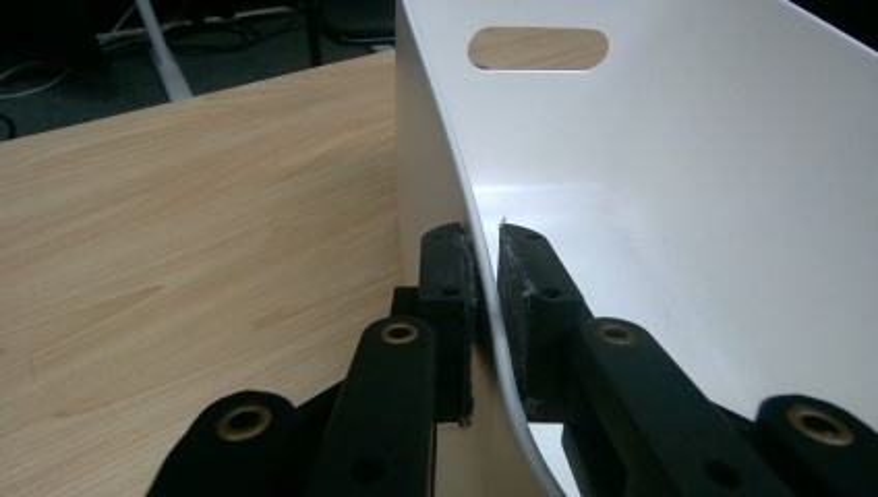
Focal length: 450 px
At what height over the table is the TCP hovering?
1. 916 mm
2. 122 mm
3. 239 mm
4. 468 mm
2
